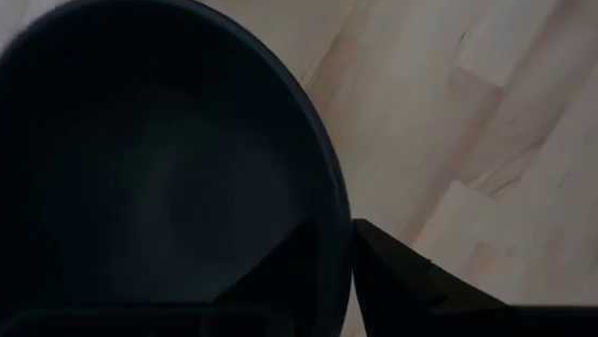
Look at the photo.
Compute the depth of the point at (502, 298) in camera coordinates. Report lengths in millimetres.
295 mm
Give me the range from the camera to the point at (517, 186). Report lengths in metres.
0.280 m
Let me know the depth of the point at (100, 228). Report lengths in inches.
6.7 in
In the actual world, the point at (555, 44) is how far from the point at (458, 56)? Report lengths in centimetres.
7.3 cm
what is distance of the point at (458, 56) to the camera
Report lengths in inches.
10.7 in
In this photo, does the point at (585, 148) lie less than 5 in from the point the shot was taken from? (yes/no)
no
